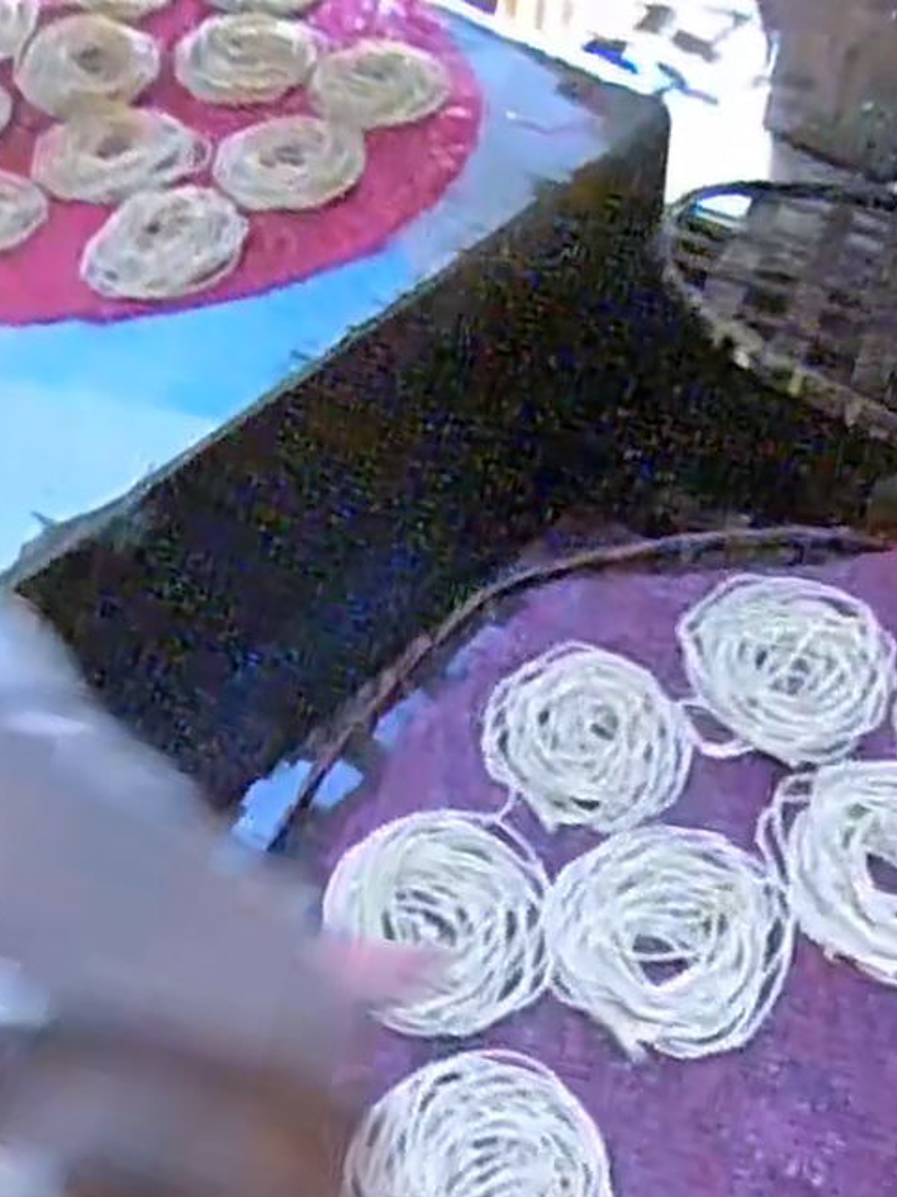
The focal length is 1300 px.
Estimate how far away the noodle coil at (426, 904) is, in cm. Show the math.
Edge pixels: (437, 809), (437, 1038)
Actual size ~ 7.4 cm
Size in pixels = 1038 - 809 = 229 px
Distance = focal length * actual size / size in pixels = 1300 * 7.4 / 229 = 42.0 cm
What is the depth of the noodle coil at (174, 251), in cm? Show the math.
Edge pixels: (80, 257), (248, 232)
Actual size ~ 7.7 cm
Size in pixels = sqrt((248 - 80)**2 + (257 - 232)**2) = 170 px
Distance = focal length * actual size / size in pixels = 1300 * 7.7 / 170 = 58.9 cm
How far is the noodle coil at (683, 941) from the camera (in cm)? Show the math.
Edge pixels: (545, 941), (792, 941)
Actual size ~ 7.9 cm
Size in pixels = 792 - 545 = 247 px
Distance = focal length * actual size / size in pixels = 1300 * 7.9 / 247 = 41.6 cm
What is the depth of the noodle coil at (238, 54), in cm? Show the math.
Edge pixels: (173, 56), (319, 56)
Actual size ~ 7.5 cm
Size in pixels = 319 - 173 = 146 px
Distance = focal length * actual size / size in pixels = 1300 * 7.5 / 146 = 66.8 cm
